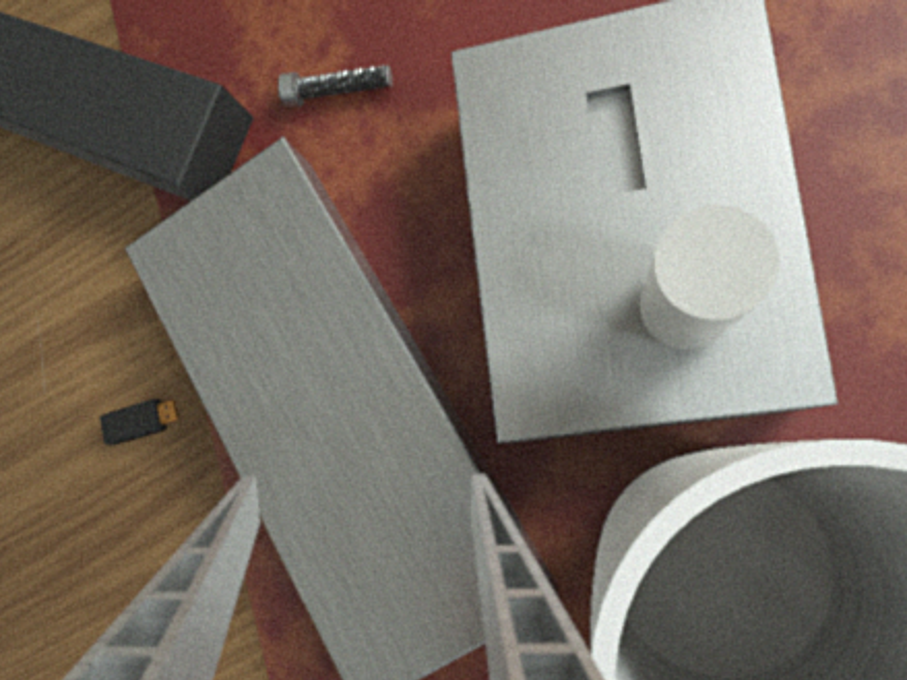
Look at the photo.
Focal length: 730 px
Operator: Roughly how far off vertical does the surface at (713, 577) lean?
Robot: 90°
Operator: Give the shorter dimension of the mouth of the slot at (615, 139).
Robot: 1.3 centimetres
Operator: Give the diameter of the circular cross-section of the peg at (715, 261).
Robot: 2.5 centimetres
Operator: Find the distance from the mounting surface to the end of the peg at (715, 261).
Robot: 4.8 centimetres
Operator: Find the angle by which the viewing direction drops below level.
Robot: 77°
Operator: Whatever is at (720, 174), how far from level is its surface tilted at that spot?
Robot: 0°
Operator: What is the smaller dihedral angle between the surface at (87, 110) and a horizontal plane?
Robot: 0°
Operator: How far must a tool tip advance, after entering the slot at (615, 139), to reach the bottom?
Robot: 0.4 centimetres
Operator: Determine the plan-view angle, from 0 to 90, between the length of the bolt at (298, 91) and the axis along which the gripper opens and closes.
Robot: 1°
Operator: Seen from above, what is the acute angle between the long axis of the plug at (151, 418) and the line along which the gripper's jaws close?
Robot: 14°
